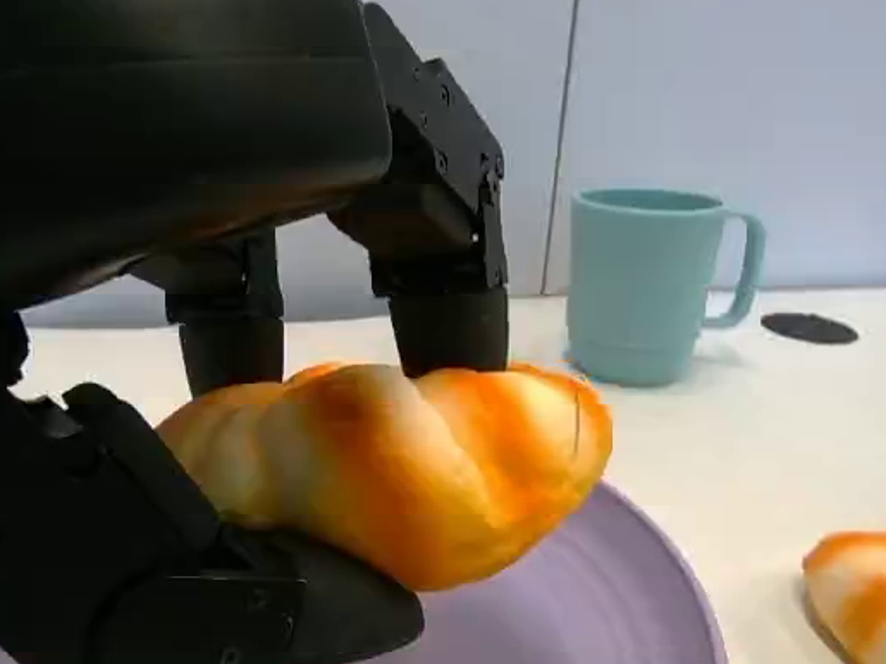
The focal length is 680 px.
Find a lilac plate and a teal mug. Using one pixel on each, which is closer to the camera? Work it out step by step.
Lilac plate: at (585, 654), depth ≈ 18.6 cm
Teal mug: at (646, 245), depth ≈ 32.1 cm
Compare the depths: 18.6 < 32.1
Closer to the camera: lilac plate
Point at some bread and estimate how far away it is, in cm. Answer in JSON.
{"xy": [876, 582], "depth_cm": 18.6}
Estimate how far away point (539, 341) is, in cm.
41.1
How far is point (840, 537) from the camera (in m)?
0.208
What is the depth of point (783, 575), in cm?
22.2
